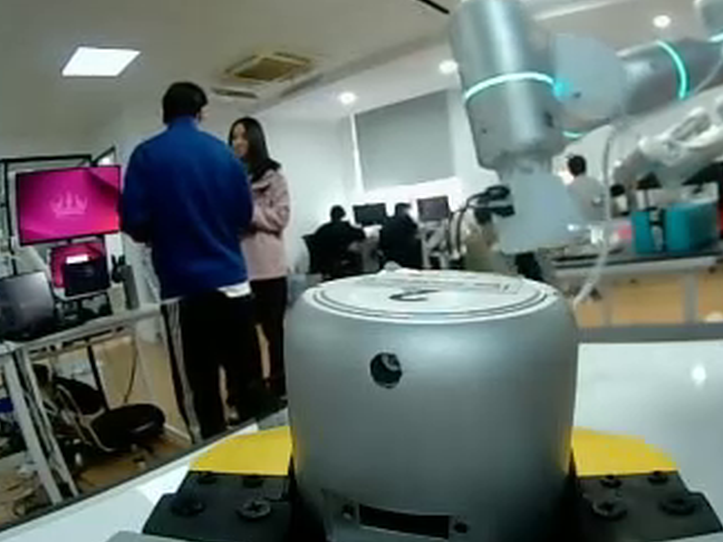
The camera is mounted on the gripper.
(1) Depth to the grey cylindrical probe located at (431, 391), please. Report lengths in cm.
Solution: 6.7 cm, roughly.
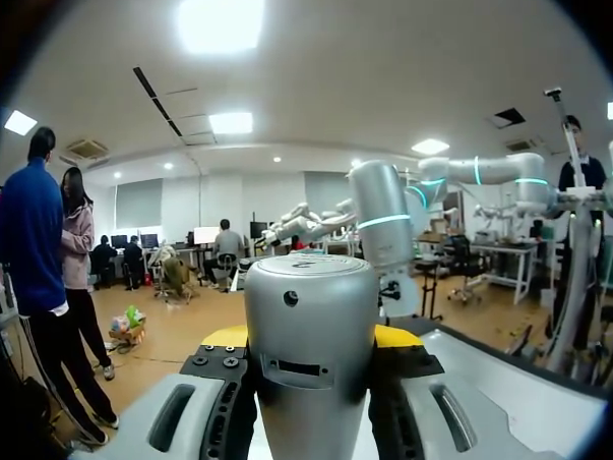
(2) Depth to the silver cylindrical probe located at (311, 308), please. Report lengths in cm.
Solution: 6.4 cm, roughly.
